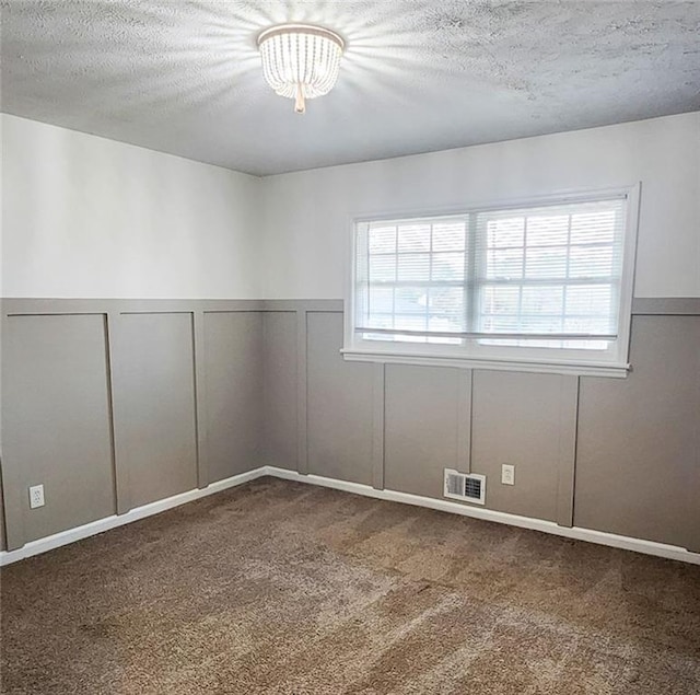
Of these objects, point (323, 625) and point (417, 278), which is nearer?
point (323, 625)

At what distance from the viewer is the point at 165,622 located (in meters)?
2.44

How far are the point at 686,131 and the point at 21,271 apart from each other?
11.6ft

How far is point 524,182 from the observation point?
3.33 metres

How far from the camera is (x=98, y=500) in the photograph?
11.1ft

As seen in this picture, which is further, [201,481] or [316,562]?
[201,481]

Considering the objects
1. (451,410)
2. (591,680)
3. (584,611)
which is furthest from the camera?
(451,410)

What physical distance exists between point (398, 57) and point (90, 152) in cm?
200

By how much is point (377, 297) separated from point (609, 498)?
1936 millimetres

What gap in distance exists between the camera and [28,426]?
301 centimetres

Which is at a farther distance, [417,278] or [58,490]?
[417,278]

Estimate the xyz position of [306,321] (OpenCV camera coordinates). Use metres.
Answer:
(-0.33, -0.20, 4.25)

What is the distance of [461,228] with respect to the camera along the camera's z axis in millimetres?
3600

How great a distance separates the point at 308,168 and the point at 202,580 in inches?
111

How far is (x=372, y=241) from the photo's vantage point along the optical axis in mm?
3965

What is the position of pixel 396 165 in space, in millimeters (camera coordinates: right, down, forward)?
(314, -1228, 3777)

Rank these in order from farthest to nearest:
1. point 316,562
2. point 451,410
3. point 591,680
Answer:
1. point 451,410
2. point 316,562
3. point 591,680

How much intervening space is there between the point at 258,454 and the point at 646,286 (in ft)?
9.93

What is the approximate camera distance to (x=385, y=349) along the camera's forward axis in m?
3.93

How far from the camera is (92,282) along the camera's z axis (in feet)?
10.7

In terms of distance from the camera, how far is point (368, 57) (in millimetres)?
2143

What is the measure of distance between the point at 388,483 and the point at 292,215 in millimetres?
2115

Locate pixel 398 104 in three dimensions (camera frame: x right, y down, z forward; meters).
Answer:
(0.23, -1.16, 2.68)
